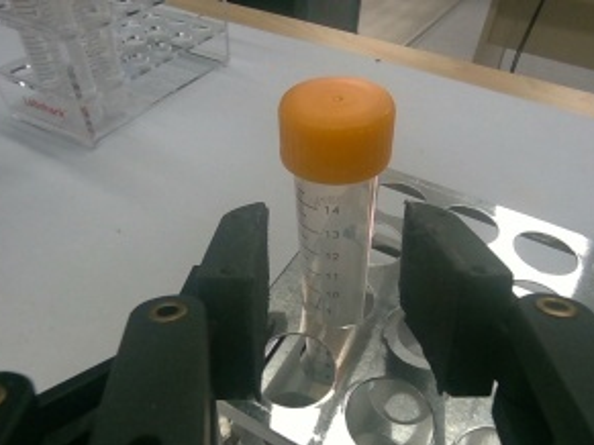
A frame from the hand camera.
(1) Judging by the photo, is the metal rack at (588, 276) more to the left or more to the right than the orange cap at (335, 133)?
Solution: Right
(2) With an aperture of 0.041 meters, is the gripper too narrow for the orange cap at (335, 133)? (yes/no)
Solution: No
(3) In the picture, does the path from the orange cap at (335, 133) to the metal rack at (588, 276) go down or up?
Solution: Down
